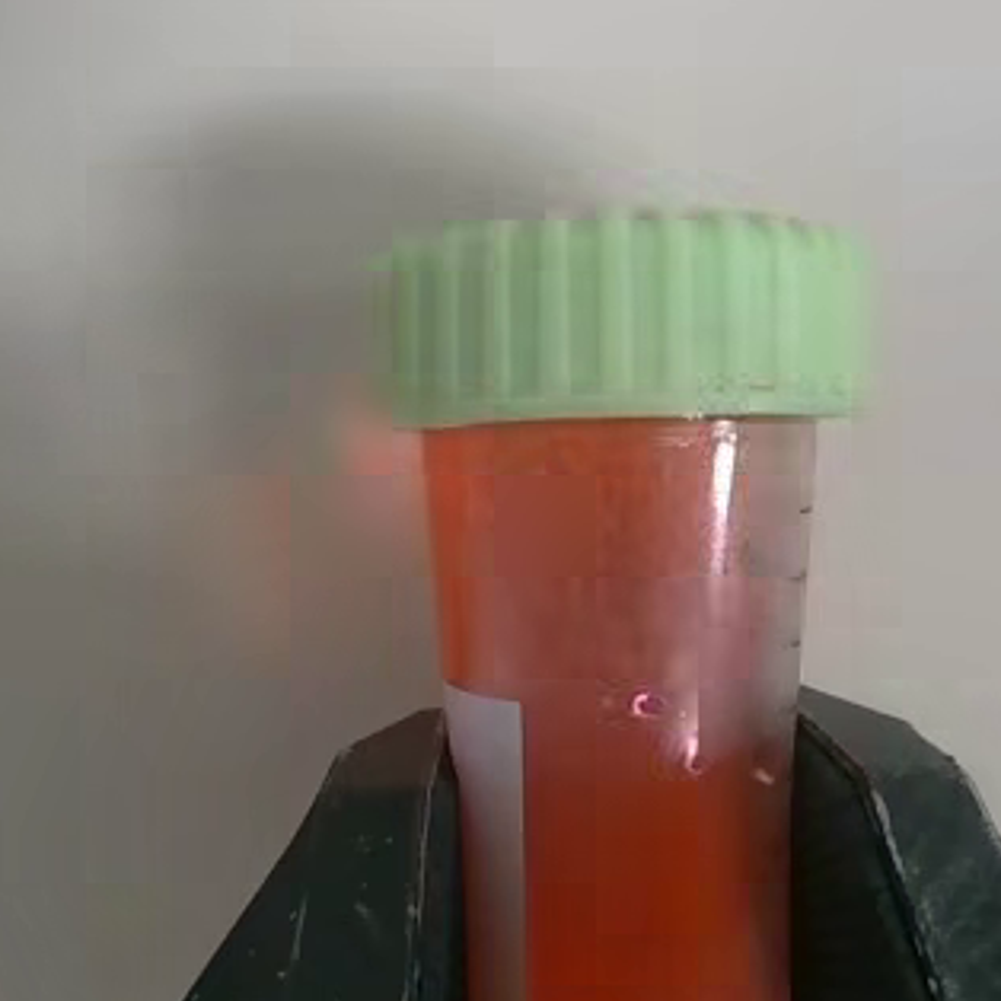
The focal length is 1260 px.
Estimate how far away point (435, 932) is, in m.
0.072
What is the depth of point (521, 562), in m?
0.078
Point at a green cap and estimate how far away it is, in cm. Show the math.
Location: (616, 310)
Edge pixels: (395, 323), (863, 311)
Span in pixels = sqrt((863 - 395)^2 + (323 - 311)^2) = 468 px
Physical span: about 2.9 cm
Distance = focal length * physical span / span in pixels = 1260 * 2.9 / 468 = 7.8 cm
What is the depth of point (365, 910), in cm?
7.1
